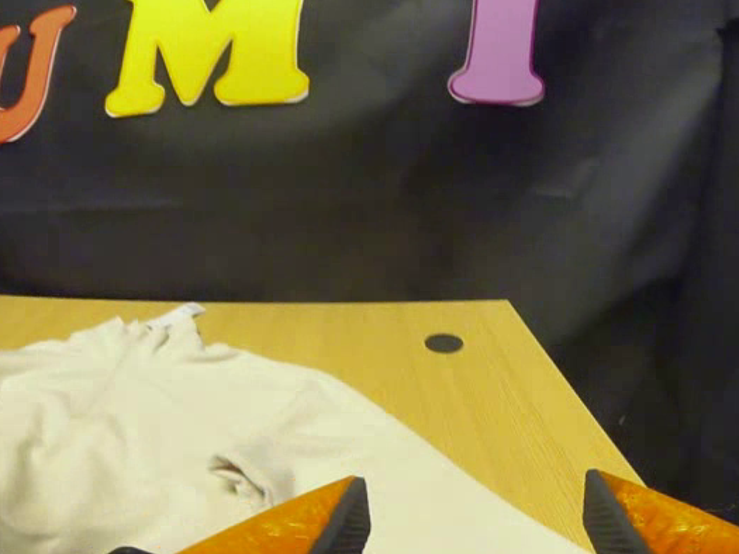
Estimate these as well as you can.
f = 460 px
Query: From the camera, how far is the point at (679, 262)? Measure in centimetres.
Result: Depth: 69.2 centimetres.
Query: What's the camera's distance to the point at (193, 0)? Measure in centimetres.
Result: It's about 57.9 centimetres away.
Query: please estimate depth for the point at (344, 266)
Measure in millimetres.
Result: It's 760 millimetres away.
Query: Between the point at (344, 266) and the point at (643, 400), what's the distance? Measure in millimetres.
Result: Looks like 675 millimetres.
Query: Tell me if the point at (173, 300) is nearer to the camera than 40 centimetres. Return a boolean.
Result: False
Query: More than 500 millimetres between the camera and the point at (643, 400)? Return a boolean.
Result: True
